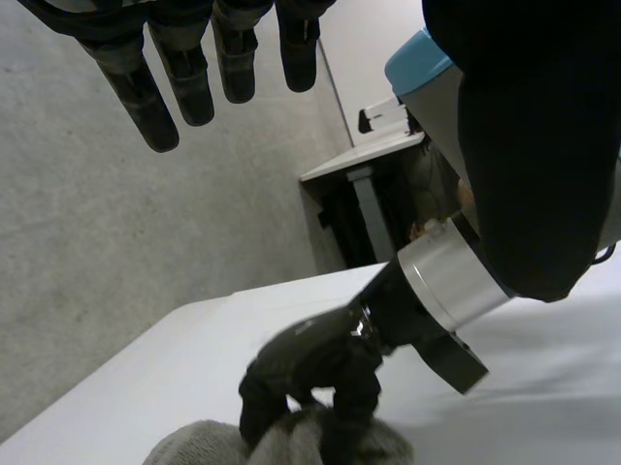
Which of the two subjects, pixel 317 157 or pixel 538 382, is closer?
pixel 538 382

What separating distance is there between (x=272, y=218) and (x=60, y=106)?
826mm

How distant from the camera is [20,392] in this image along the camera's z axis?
2.061ft

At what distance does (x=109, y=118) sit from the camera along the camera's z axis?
0.911 metres

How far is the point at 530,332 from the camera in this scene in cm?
39.5

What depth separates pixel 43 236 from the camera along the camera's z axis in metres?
0.714

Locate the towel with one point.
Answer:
(194,448)

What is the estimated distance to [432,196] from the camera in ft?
7.964

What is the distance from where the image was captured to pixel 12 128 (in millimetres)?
707

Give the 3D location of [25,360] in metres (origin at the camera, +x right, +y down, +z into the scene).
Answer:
(-0.488, 0.214, 0.644)

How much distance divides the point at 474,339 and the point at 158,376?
1.595 feet

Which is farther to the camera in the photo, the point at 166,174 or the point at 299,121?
the point at 299,121

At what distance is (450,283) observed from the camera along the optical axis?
0.237 metres

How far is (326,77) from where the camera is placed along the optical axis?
260.2cm

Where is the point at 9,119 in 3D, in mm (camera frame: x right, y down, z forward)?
(-565, -218, 705)

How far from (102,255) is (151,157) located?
0.315m

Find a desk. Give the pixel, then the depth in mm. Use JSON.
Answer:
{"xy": [374, 156], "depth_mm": 1720}

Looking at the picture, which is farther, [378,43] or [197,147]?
[378,43]

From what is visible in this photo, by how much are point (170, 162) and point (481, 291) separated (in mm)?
1000
